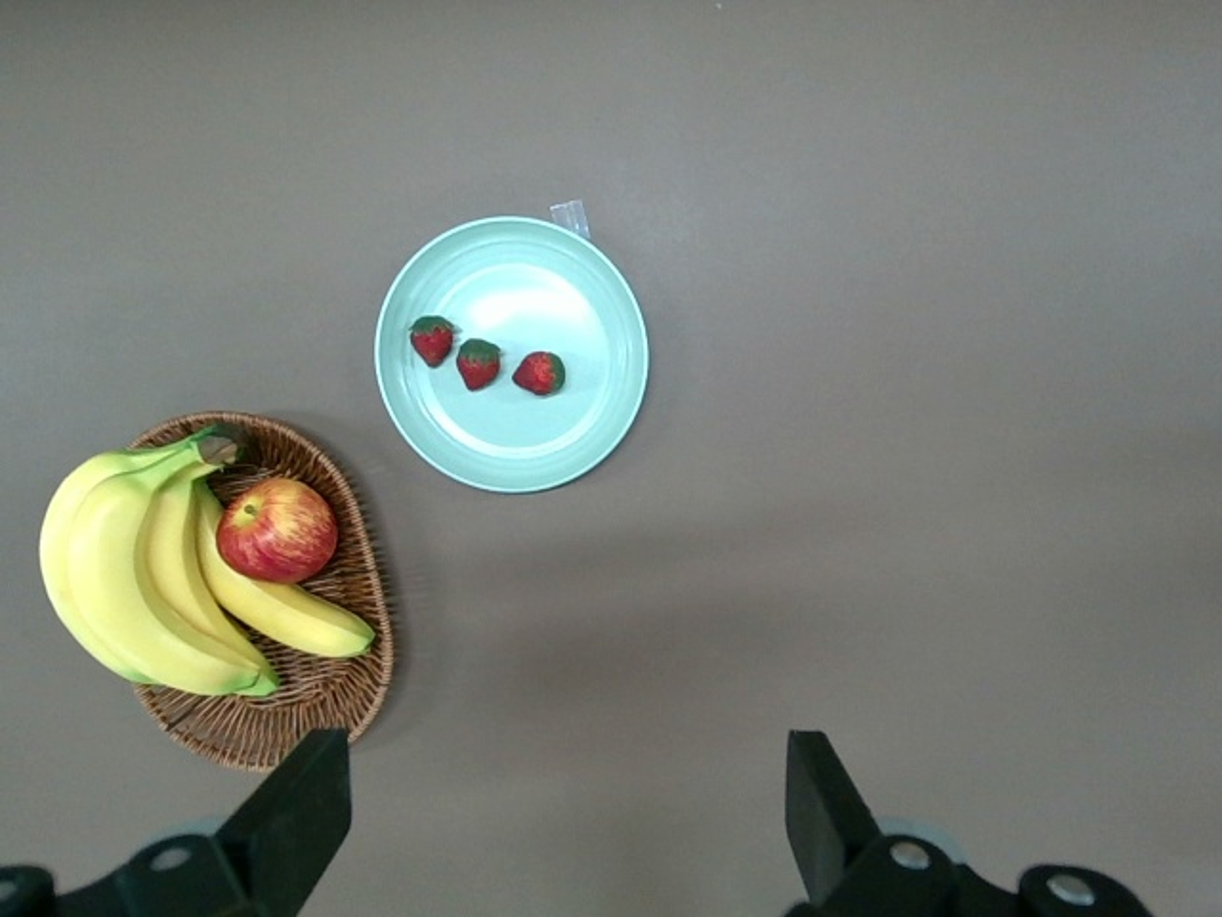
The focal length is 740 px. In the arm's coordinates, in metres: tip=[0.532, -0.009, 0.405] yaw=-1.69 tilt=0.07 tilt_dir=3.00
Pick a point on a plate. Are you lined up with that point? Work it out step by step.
Plate: at (573, 449)
Going straight down, the gripper lands at: (604, 464)
Gap right in the picture ≈ -0.023 m
Gap up in the picture ≈ 0.013 m
Picture right, in the arm's axes = (cos(yaw), sin(yaw)) = (cos(-1.69), sin(-1.69)) = (-0.119, -0.993)
Picture up, in the arm's axes = (-sin(yaw), cos(yaw)) = (0.993, -0.119)
Move = gap right × picture right + gap up × picture up = -0.023 × (-0.119, -0.993) + 0.013 × (0.993, -0.119) = (0.016, 0.021) m
New position = tip + move = (0.532, -0.009) + (0.016, 0.021) = (0.548, 0.012) m
Distance to move = √(0.016² + 0.021²) = 0.026 m
Lined up (within 0.02 m)? 0.026 ≥ 0.02, so no
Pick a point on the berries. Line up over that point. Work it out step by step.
Berries: at (480, 360)
Going straight down, the gripper lands at: (604, 464)
Gap right in the picture ≈ -0.087 m
Gap up in the picture ≈ 0.081 m
Picture right, in the arm's axes = (cos(yaw), sin(yaw)) = (cos(-1.69), sin(-1.69)) = (-0.119, -0.993)
Picture up, in the arm's axes = (-sin(yaw), cos(yaw)) = (0.993, -0.119)
Move = gap right × picture right + gap up × picture up = -0.087 × (-0.119, -0.993) + 0.081 × (0.993, -0.119) = (0.091, 0.077) m
New position = tip + move = (0.532, -0.009) + (0.091, 0.077) = (0.623, 0.068) m
Distance to move = √(0.091² + 0.077²) = 0.119 m
Lined up before moving (within 0.02 m)? 0.119 ≥ 0.02, so no
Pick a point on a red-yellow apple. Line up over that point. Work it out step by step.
Red-yellow apple: at (275, 532)
Going straight down, the gripper lands at: (604, 464)
Gap right in the picture ≈ -0.226 m
Gap up in the picture ≈ -0.033 m
Picture right, in the arm's axes = (cos(yaw), sin(yaw)) = (cos(-1.69), sin(-1.69)) = (-0.119, -0.993)
Picture up, in the arm's axes = (-sin(yaw), cos(yaw)) = (0.993, -0.119)
Move = gap right × picture right + gap up × picture up = -0.226 × (-0.119, -0.993) + (-0.033) × (0.993, -0.119) = (-0.006, 0.228) m
New position = tip + move = (0.532, -0.009) + (-0.006, 0.228) = (0.526, 0.219) m
Distance to move = √((-0.006)² + 0.228²) = 0.228 m
Lined up before moving (within 0.02 m)? 0.228 ≥ 0.02, so no
